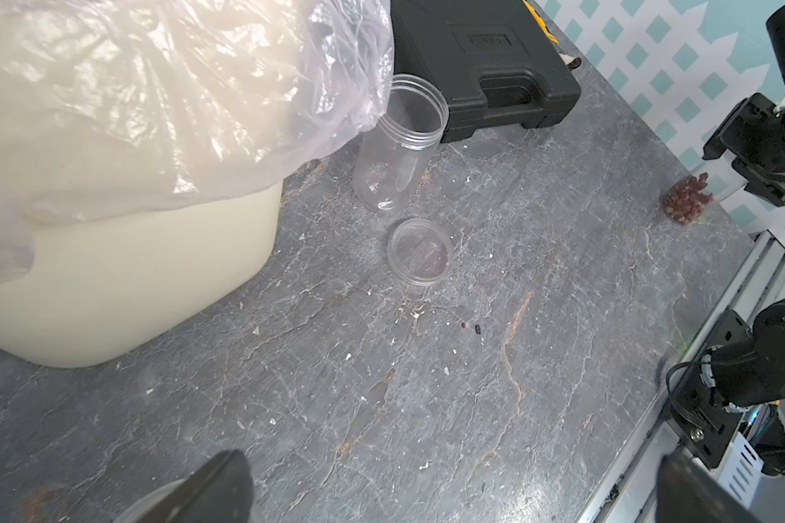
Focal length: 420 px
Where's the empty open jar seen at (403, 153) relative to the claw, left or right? left
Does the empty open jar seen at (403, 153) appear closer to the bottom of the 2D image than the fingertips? no
